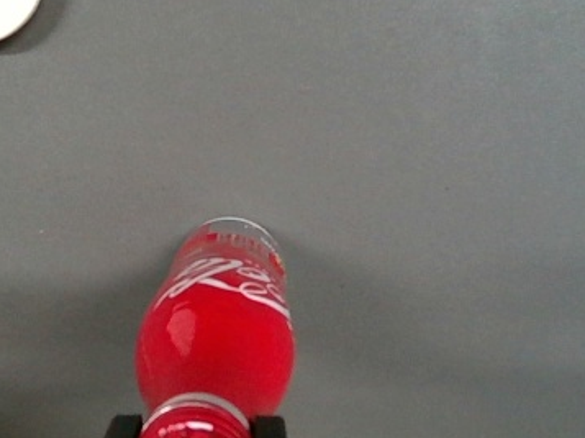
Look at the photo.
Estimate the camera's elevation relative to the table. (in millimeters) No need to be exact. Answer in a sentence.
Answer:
The camera is 301 mm above the table.
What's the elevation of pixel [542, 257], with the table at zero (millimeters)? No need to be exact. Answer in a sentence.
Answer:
Relative to the table, the height of pixel [542, 257] is 0 mm.
